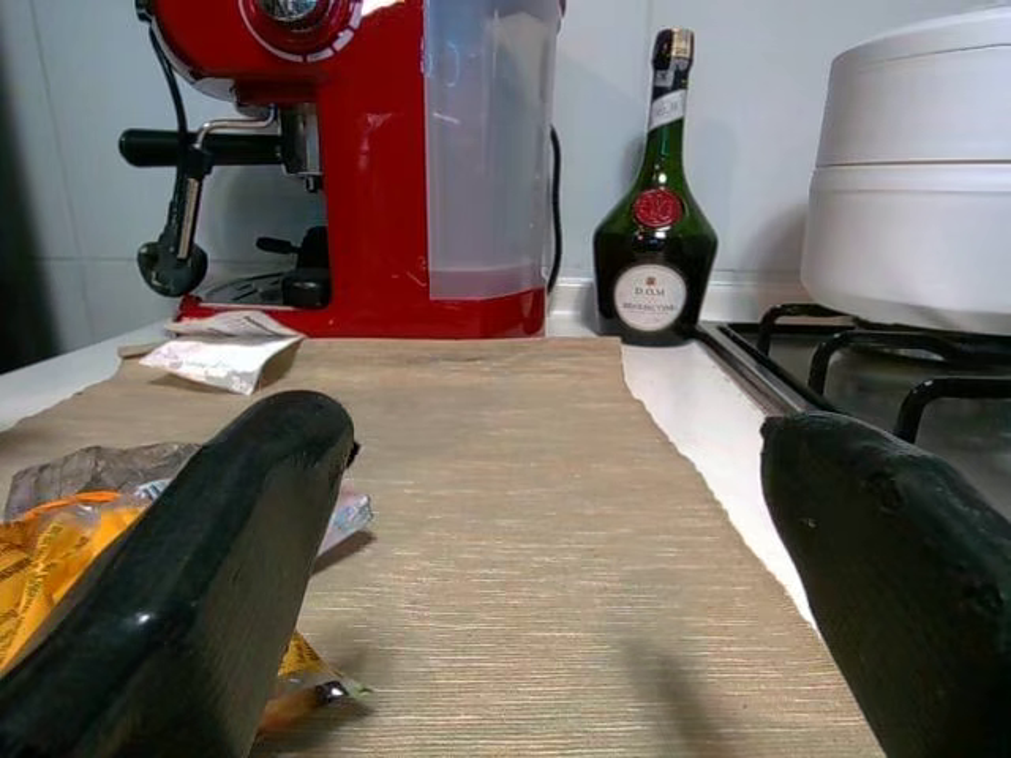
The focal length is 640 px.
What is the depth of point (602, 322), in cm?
52.1
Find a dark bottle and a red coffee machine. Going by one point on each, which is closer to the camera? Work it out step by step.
Dark bottle: pixel (654, 243), depth ≈ 48.6 cm
Red coffee machine: pixel (405, 109), depth ≈ 38.3 cm
Comparison: 38.3 < 48.6
Answer: red coffee machine
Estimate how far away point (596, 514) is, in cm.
23.2
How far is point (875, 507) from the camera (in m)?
0.07
